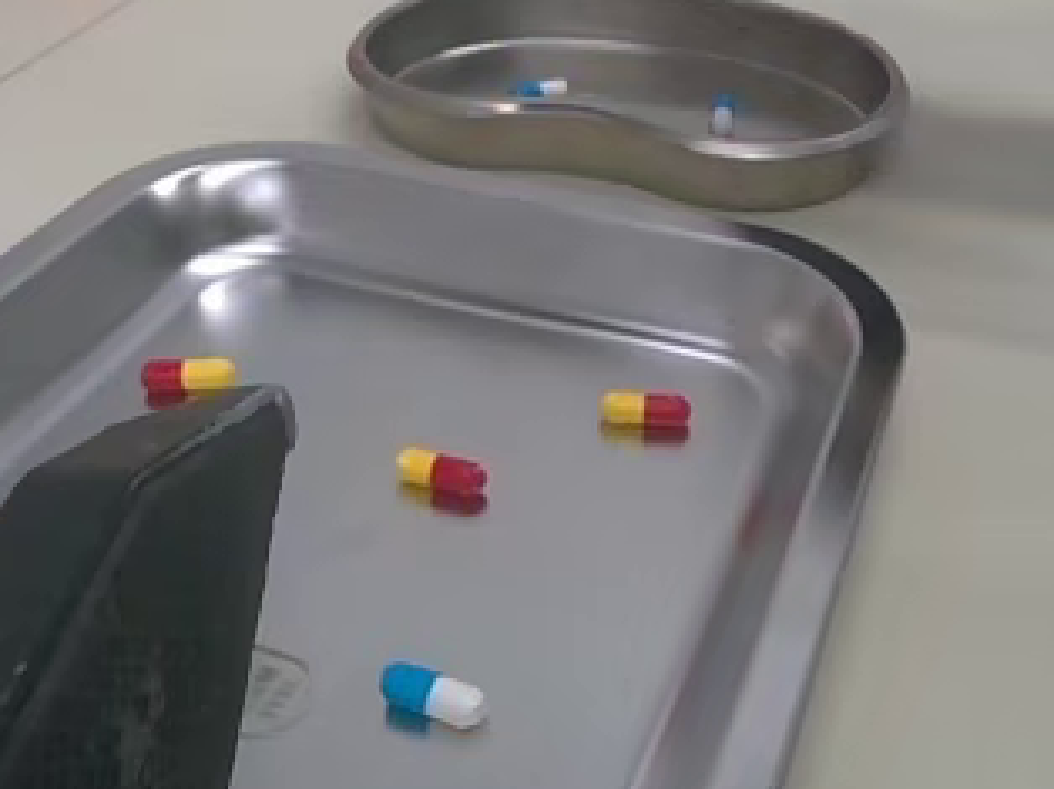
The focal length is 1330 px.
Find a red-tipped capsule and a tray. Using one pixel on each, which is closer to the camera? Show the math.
Red-tipped capsule: pixel (441, 471), depth ≈ 28.5 cm
Tray: pixel (649, 58), depth ≈ 47.2 cm
Depths: 28.5 < 47.2
Closer: red-tipped capsule
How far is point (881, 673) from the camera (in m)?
0.249
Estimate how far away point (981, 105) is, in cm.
45.1
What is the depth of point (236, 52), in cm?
47.4
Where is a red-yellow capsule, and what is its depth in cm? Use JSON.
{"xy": [656, 411], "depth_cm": 30.4}
